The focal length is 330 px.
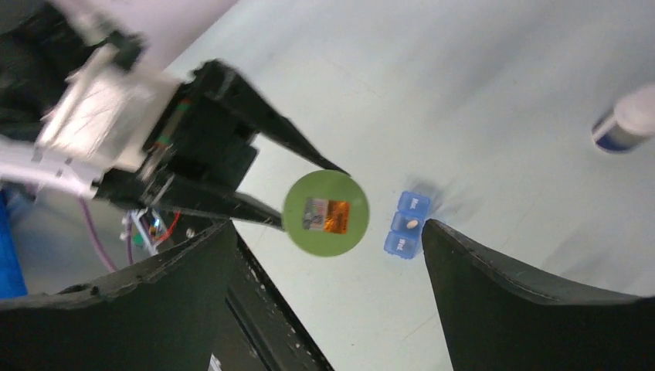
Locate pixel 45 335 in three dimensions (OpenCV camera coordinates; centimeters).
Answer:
(-4.5, 2.3, 5.2)

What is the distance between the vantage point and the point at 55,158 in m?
0.403

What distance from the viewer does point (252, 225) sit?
0.522 m

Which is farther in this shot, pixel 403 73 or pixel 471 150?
pixel 403 73

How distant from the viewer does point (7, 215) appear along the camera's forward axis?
2.241ft

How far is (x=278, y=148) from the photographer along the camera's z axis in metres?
0.549

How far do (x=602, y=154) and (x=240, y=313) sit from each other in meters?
0.530

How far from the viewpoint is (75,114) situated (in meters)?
0.138

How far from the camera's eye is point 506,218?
1.395 feet

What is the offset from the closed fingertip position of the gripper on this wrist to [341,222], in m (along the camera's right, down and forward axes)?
(0.007, 0.003, 0.037)

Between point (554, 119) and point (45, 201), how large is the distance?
35.92 inches

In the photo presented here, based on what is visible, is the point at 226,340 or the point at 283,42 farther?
the point at 283,42

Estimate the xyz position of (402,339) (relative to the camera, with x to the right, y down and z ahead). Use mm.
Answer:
(91, 193, 419)

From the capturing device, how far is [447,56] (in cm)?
51.3

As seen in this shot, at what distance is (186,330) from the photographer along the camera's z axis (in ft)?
0.318

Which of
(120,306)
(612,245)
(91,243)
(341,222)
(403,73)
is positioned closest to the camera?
(120,306)

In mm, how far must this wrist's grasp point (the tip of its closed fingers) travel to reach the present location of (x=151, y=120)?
120

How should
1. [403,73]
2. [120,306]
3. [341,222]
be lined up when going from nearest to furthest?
[120,306], [341,222], [403,73]

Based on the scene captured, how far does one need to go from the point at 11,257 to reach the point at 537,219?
0.898 m

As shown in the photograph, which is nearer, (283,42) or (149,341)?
(149,341)

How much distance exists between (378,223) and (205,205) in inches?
11.80

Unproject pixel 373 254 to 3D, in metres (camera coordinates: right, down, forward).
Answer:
(0.060, 0.093, 0.459)

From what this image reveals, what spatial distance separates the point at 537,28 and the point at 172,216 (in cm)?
64.0

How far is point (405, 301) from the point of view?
1.412 feet

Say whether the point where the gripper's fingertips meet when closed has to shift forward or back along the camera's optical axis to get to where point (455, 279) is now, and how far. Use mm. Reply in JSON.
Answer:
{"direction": "back", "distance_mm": 40}

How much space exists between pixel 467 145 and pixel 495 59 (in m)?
0.145

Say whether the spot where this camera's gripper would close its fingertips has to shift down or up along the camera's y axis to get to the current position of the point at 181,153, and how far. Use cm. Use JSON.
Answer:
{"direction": "up", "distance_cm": 3.7}
